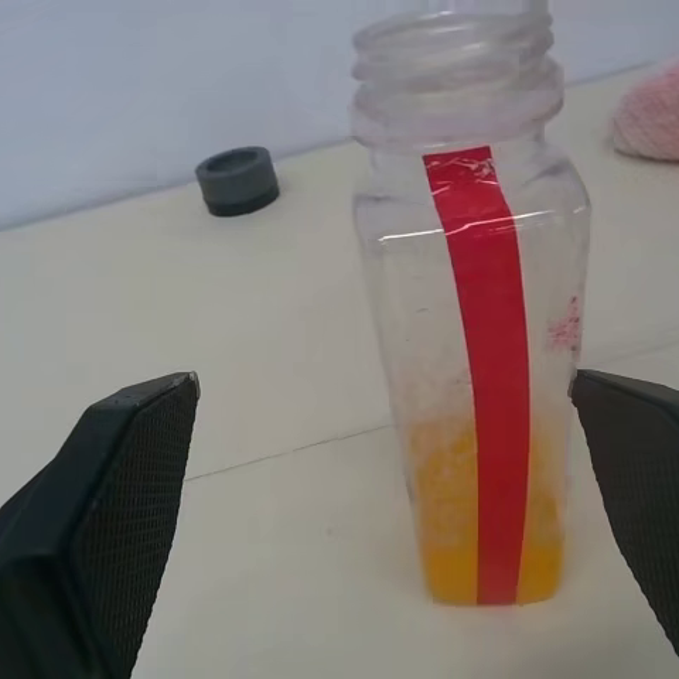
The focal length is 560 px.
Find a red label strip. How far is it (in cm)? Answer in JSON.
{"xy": [474, 212], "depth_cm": 10.2}
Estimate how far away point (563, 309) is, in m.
0.110
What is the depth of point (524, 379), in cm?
11.8
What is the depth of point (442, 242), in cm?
10.3
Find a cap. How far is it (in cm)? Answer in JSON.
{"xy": [239, 183], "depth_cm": 44.4}
